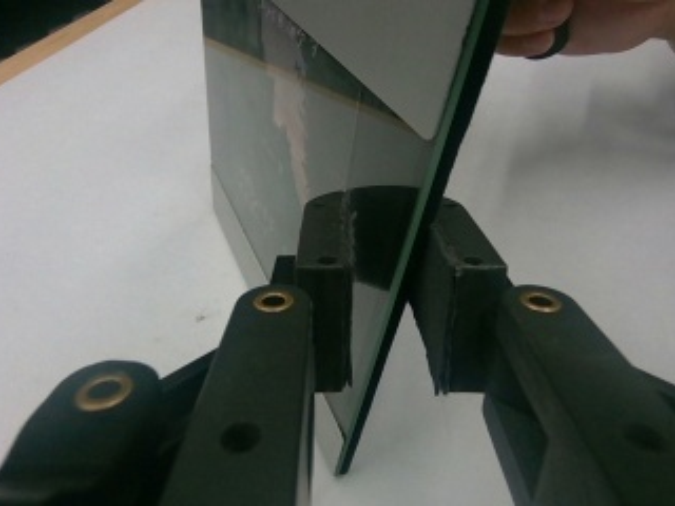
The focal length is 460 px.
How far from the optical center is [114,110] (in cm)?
34.1

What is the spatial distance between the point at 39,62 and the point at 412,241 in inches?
18.53

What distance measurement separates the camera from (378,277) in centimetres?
9.6

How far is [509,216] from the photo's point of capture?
0.233 meters

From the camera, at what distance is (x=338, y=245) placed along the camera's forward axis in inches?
3.52

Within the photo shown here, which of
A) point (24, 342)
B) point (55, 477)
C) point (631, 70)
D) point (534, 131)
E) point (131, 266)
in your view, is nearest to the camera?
point (55, 477)

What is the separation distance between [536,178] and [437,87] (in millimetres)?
204

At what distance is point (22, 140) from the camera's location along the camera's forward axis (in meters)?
0.326

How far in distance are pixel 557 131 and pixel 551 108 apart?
0.026m

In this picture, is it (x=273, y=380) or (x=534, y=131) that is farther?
(x=534, y=131)

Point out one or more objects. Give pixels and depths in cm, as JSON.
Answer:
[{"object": "panel", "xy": [410, 180], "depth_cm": 8.2}]

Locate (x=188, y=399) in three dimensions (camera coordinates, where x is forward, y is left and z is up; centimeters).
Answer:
(7.0, 2.3, -2.2)

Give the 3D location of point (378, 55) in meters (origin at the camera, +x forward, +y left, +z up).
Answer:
(0.082, -0.007, 0.035)

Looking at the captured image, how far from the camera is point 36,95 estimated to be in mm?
369

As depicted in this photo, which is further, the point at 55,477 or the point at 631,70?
the point at 631,70

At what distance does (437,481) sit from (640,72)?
317 millimetres

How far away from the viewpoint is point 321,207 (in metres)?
0.107

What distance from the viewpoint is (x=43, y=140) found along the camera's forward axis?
1.061ft
